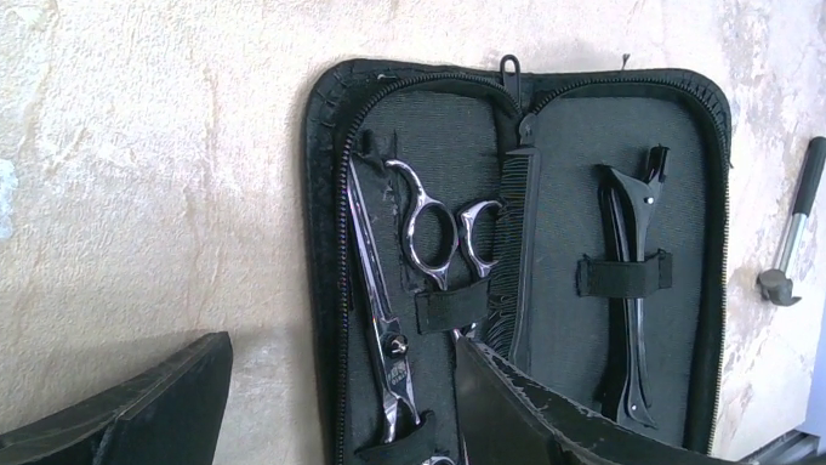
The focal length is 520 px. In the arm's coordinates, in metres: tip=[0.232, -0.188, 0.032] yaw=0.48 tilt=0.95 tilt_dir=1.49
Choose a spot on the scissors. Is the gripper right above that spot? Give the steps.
Scissors: pixel (391, 347)
Where the gripper would land: (298, 332)
Error right in the image ≈ 0.029 m
Error up in the image ≈ -0.006 m
Image right, in the arm's axes = (cos(yaw), sin(yaw)) = (cos(0.48), sin(0.48)) = (0.887, 0.462)
Image up, in the arm's axes = (-sin(yaw), cos(yaw)) = (-0.462, 0.887)
Move = error right × image right + error up × image up = 0.029 × (0.887, 0.462) + (-0.006) × (-0.462, 0.887) = (0.028, 0.008) m
Goal = tip + move = (0.232, -0.188) + (0.028, 0.008) = (0.260, -0.180) m
Length of the move = √(0.028² + 0.008²) = 0.029 m
Lined up (within 0.02 m)? 0.029 ≥ 0.02, so no
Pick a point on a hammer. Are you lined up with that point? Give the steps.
Hammer: pixel (773, 281)
Where the gripper would land: (298, 332)
Error right in the image ≈ 0.445 m
Error up in the image ≈ -0.013 m (measured in the arm's xy plane; from this camera angle, the point appears above the landing spot)
Image right, in the arm's axes = (cos(yaw), sin(yaw)) = (cos(0.48), sin(0.48)) = (0.887, 0.462)
Image up, in the arm's axes = (-sin(yaw), cos(yaw)) = (-0.462, 0.887)
Move = error right × image right + error up × image up = 0.445 × (0.887, 0.462) + (-0.013) × (-0.462, 0.887) = (0.401, 0.194) m
Goal = tip + move = (0.232, -0.188) + (0.401, 0.194) = (0.633, 0.006) m
Length of the move = √(0.401² + 0.194²) = 0.445 m
Lined up (within 0.02 m)? 0.445 ≥ 0.02, so no
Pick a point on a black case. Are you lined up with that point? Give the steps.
Black case: pixel (440, 117)
Where the gripper would land: (298, 332)
Error right in the image ≈ 0.053 m
Error up in the image ≈ 0.073 m
Image right, in the arm's axes = (cos(yaw), sin(yaw)) = (cos(0.48), sin(0.48)) = (0.887, 0.462)
Image up, in the arm's axes = (-sin(yaw), cos(yaw)) = (-0.462, 0.887)
Move = error right × image right + error up × image up = 0.053 × (0.887, 0.462) + 0.073 × (-0.462, 0.887) = (0.013, 0.089) m
Goal = tip + move = (0.232, -0.188) + (0.013, 0.089) = (0.245, -0.099) m
Length of the move = √(0.013² + 0.089²) = 0.090 m
Lined up (within 0.02 m)? 0.090 ≥ 0.02, so no
